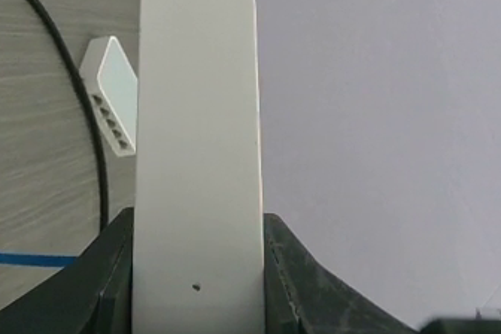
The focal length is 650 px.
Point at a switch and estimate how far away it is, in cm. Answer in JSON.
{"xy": [199, 52], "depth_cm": 12.1}
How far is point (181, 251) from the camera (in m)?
0.109
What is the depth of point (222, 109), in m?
0.117
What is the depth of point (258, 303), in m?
0.110
